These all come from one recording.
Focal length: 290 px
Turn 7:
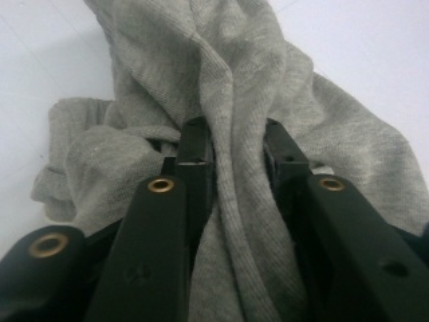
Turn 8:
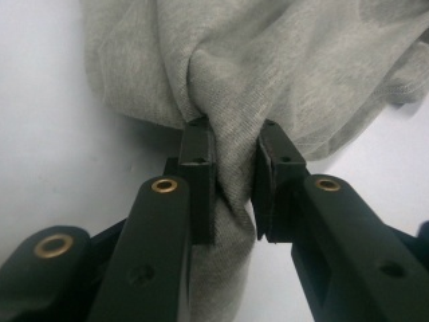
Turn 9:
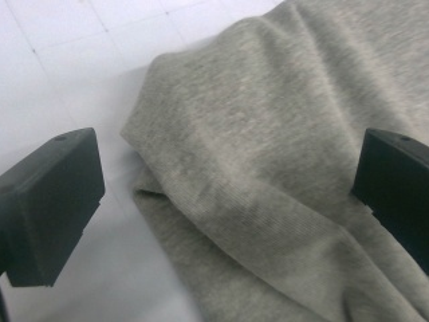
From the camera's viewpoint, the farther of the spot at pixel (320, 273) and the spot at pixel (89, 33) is the spot at pixel (89, 33).
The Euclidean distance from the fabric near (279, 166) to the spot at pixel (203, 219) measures 3.3cm.
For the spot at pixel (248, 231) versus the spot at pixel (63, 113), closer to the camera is the spot at pixel (248, 231).
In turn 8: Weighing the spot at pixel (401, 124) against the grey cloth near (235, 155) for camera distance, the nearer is the grey cloth near (235, 155).
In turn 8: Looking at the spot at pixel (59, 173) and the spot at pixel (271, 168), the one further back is the spot at pixel (59, 173).
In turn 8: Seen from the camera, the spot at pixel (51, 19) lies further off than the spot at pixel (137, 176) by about 2.5cm.
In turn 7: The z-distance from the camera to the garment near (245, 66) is 9.5cm.
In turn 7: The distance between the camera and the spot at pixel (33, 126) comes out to 15.5cm.
